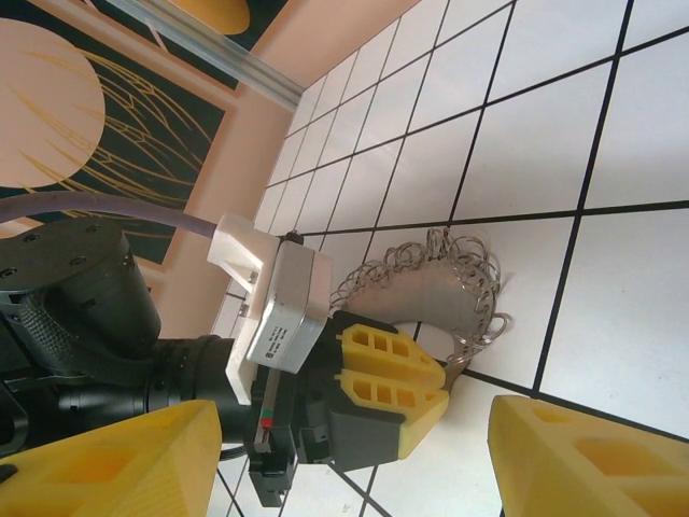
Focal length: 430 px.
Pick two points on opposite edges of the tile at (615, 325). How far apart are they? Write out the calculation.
Real size ≈ 9.6 cm
Endpoints: (615, 215), (615, 414)
Size in the image = 414 - 215 = 199 px
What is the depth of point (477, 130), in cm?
32.9
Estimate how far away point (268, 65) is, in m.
0.793
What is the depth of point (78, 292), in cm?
17.3
